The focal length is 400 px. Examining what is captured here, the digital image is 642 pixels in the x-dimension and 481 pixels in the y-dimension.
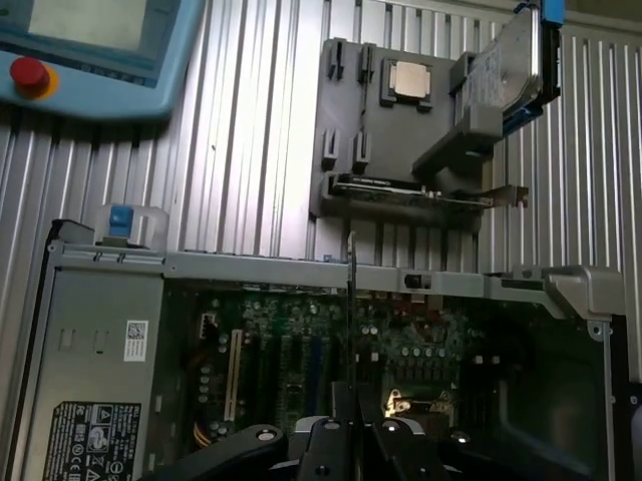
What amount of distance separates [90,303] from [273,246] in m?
0.213

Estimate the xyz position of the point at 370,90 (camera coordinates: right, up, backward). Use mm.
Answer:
(60, 185, -471)

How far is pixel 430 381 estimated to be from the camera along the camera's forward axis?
0.425 m

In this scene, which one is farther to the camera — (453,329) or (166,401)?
(453,329)

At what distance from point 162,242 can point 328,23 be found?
359 mm

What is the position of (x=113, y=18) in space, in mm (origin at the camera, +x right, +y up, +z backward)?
(-216, 238, -409)

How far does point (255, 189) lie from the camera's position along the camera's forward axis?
0.441 meters

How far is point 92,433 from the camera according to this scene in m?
0.239

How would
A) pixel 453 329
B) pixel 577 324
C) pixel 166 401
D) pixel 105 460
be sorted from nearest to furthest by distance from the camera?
1. pixel 105 460
2. pixel 166 401
3. pixel 577 324
4. pixel 453 329

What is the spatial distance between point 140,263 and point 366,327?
0.245 meters

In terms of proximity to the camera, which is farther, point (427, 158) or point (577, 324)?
point (427, 158)

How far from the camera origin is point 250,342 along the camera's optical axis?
40.0cm

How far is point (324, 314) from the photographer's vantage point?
0.419 metres

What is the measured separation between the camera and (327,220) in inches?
17.77

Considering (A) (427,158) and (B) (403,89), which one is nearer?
(A) (427,158)

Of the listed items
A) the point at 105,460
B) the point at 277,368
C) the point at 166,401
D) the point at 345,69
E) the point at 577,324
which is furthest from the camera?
the point at 345,69

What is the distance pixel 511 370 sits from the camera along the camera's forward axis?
422 millimetres

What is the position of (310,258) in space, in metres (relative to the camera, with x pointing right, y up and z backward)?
(-0.011, -0.014, -0.443)

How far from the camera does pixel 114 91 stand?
1.285 ft

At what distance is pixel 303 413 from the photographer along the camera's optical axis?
0.401 m

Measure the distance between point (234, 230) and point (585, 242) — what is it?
438 millimetres

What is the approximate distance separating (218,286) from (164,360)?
3.24 inches

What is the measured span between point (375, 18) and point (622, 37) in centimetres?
36.5
